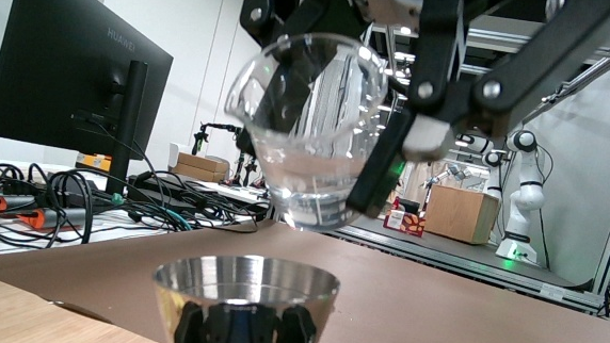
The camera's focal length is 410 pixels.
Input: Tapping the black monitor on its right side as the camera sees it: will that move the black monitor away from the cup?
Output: Yes
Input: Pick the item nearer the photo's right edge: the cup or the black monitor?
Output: The cup
